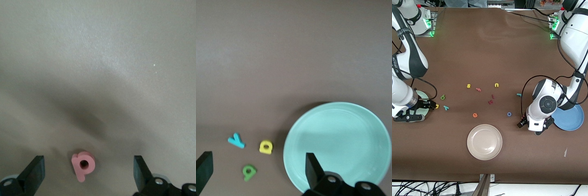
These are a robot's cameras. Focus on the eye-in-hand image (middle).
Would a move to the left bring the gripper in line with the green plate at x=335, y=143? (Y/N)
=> N
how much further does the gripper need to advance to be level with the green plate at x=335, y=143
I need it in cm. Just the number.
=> 14.2
